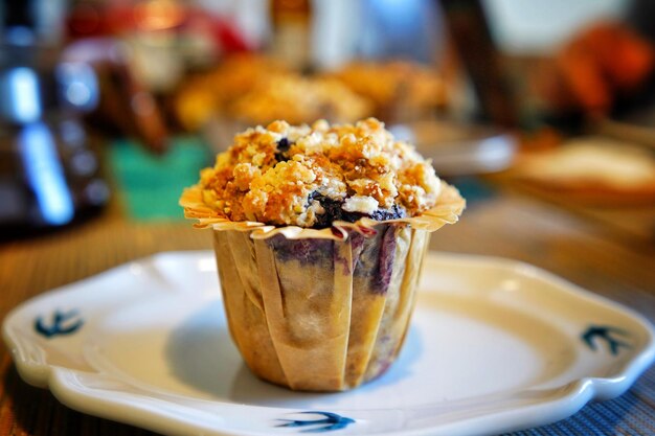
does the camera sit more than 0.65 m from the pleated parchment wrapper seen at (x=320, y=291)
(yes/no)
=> No.
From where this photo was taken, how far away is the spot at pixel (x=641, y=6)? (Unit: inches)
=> 31.9 in.
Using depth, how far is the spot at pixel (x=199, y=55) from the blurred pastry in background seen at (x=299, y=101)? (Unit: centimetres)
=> 24.2 cm.
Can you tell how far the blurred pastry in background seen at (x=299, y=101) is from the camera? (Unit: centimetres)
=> 56.0 cm.
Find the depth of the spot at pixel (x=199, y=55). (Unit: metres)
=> 0.777 m.
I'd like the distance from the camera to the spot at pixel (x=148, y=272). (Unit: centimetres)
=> 33.7 cm.
